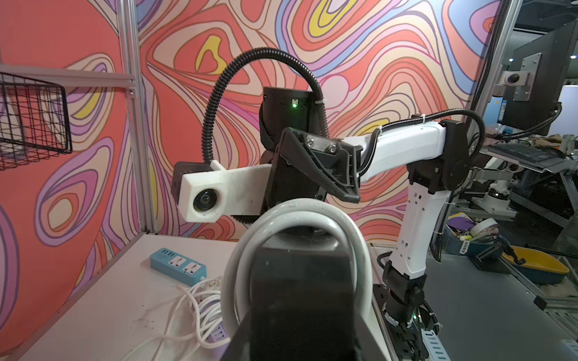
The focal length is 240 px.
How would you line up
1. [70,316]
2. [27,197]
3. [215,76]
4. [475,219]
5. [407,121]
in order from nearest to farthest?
[407,121], [27,197], [70,316], [215,76], [475,219]

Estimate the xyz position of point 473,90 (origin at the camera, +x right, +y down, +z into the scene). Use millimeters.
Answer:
(560, -256, 710)

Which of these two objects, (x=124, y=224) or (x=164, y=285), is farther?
(x=124, y=224)

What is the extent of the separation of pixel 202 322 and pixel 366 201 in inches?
23.41

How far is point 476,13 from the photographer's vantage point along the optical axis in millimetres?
647

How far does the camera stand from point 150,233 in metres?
0.865

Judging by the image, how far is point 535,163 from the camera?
25.10 inches

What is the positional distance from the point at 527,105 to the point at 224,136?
2.833 feet

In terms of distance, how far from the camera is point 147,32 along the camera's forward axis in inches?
27.34

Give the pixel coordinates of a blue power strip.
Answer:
[178,263]

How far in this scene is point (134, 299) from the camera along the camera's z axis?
579 millimetres

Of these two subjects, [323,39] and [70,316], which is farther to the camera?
[323,39]

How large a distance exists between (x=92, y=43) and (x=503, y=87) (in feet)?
3.565

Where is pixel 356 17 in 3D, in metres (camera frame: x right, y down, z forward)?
(0.186, -0.414, 0.654)

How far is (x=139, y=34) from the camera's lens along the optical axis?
0.697 meters

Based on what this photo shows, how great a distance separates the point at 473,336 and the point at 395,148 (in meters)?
0.528

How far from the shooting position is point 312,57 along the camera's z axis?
2.258ft

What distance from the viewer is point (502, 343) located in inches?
21.68
